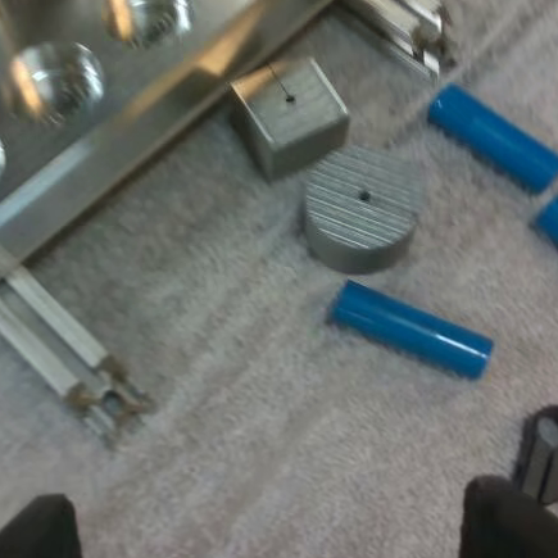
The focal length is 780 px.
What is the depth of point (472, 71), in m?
0.38
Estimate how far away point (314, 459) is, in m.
0.31
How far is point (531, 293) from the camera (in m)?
0.34
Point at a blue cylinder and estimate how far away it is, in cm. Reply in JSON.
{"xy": [534, 164], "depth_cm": 34.1}
